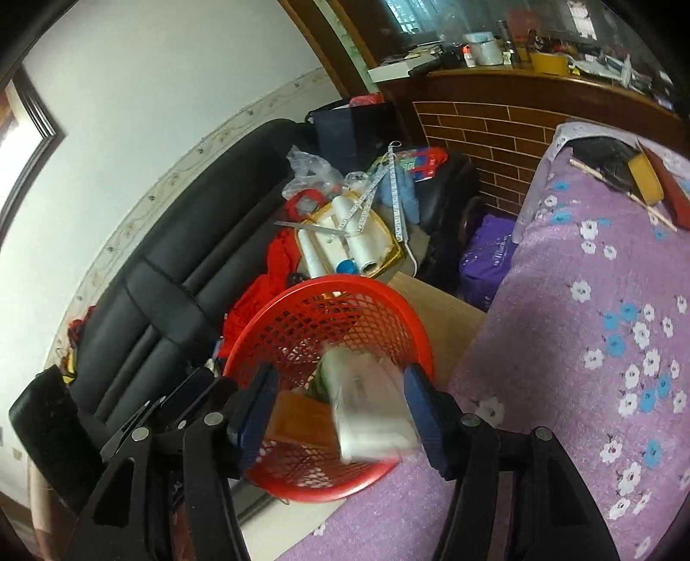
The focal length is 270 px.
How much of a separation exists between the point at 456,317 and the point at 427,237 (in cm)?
40.0

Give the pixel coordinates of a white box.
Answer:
(371, 406)

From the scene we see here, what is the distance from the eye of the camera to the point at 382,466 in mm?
145

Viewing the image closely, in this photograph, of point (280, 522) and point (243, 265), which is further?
point (243, 265)

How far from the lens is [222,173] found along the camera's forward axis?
87.6 cm

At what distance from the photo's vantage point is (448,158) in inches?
28.54

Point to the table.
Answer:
[604,302]

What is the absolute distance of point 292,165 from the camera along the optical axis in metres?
0.87

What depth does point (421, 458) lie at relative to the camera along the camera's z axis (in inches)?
6.36

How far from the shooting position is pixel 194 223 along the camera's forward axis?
85.5 cm

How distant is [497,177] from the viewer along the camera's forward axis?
735 millimetres

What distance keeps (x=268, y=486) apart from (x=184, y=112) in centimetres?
132.4

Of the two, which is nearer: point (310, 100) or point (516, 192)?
point (516, 192)

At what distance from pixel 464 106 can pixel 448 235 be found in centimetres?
44.5

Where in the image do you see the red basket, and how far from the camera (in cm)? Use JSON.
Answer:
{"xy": [276, 328], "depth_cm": 29.1}

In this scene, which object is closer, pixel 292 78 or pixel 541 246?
pixel 541 246

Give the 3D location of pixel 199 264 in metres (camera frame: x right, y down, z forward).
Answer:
(-0.529, -0.128, 0.892)

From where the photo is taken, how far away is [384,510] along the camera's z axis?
0.15m

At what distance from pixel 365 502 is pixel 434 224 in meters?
0.74

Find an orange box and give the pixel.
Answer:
(302, 421)

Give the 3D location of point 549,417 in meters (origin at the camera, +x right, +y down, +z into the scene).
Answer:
(0.151, 0.086, 0.132)
